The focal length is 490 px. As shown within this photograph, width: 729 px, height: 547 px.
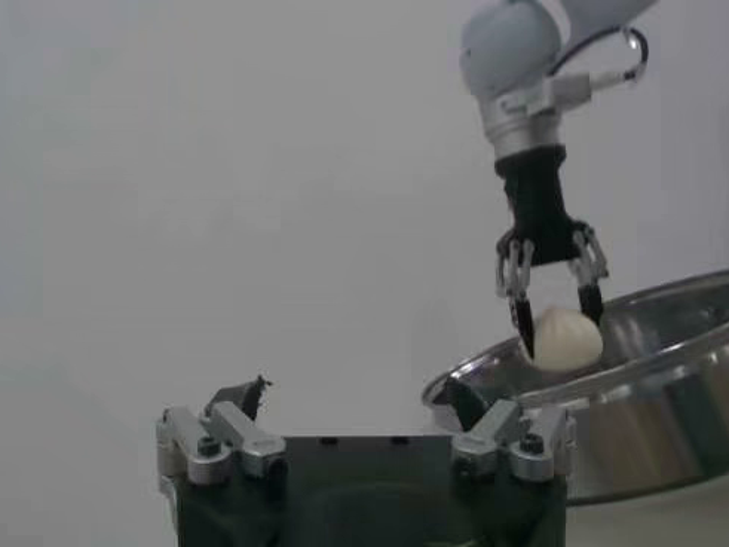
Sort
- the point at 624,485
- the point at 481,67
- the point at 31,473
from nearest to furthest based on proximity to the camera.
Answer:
the point at 624,485
the point at 481,67
the point at 31,473

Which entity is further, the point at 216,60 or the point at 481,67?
the point at 216,60

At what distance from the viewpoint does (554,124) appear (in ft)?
1.520

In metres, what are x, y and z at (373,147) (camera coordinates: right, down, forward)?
(0.012, -0.195, 0.770)

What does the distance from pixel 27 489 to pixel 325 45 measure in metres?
0.761

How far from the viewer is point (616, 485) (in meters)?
0.279

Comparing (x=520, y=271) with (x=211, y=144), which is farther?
(x=211, y=144)

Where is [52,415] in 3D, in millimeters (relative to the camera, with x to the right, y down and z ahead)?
(-415, 188, 615)

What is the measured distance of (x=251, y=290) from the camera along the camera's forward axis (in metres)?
0.697

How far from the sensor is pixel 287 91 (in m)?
0.748

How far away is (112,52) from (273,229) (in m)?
0.348

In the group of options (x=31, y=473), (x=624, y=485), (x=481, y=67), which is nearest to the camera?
(x=624, y=485)

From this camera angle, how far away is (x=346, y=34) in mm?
779

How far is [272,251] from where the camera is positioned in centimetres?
71.2

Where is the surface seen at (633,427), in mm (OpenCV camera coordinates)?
(147, 85, 278)

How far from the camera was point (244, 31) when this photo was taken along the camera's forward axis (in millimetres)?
741

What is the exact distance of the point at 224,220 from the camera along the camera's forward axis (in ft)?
2.296

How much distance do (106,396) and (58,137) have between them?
0.367m

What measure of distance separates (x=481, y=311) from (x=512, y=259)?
0.306 meters

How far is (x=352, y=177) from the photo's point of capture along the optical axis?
75.7cm

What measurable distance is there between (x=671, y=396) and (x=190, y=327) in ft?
1.866

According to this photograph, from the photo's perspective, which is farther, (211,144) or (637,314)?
(211,144)

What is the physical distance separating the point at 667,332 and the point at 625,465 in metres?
0.260
